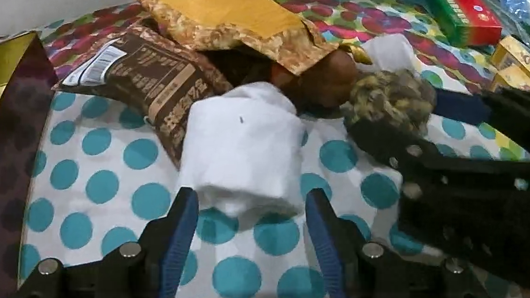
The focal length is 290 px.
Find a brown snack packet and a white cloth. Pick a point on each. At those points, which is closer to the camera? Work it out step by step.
Brown snack packet: pixel (139, 69), depth ≈ 15.4 cm
White cloth: pixel (241, 160), depth ≈ 12.4 cm
Compare the depths: 12.4 < 15.4
Closer to the camera: white cloth
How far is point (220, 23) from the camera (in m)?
0.167
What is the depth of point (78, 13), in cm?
32.1
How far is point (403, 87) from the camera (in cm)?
14.8
